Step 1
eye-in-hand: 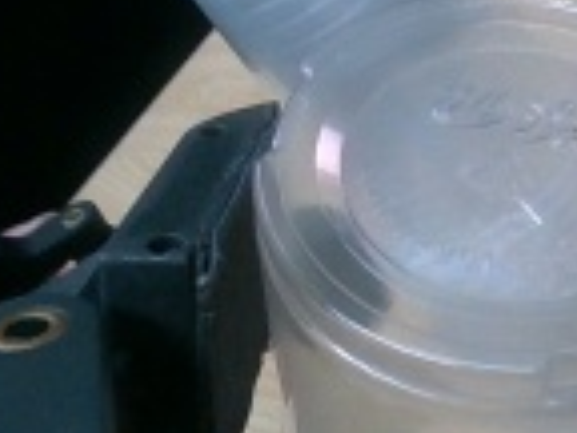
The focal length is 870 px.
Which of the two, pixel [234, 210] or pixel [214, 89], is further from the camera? Pixel [214, 89].
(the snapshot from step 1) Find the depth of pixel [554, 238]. ~3.1 inches.
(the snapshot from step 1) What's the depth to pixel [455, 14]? ~3.9 inches.
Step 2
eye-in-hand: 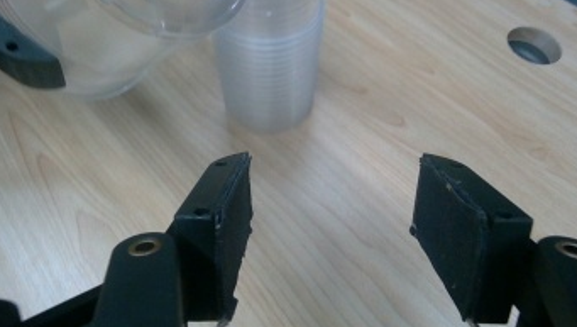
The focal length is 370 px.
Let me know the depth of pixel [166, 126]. ~11.1 inches.
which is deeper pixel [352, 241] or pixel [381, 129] Pixel [381, 129].
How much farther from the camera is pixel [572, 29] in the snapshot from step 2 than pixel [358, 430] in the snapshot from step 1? 10.5 inches.
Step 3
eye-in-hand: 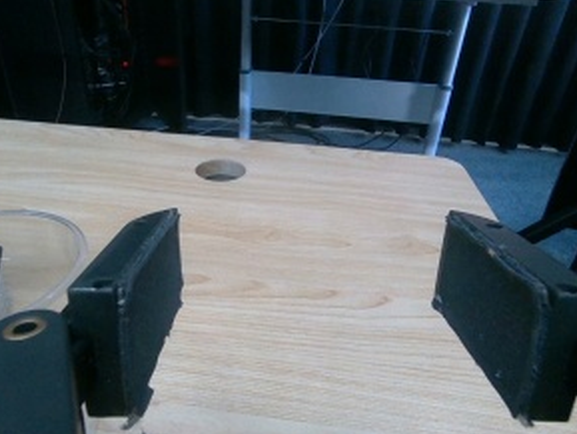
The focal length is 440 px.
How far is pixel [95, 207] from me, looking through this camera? ~13.9 inches.
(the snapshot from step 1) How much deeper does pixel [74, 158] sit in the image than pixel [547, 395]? ~43.5 inches.
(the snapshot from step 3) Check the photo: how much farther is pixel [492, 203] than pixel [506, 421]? ~57.7 inches.
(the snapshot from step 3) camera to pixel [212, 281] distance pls ~11.1 inches.
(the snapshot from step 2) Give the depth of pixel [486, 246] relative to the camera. ~2.7 inches.
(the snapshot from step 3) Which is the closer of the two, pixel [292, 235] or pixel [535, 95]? Pixel [292, 235].
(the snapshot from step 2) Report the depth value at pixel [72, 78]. ~5.1 inches.
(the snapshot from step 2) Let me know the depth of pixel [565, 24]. ~13.9 inches.
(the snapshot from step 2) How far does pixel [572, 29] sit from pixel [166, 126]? ~15.4 inches.
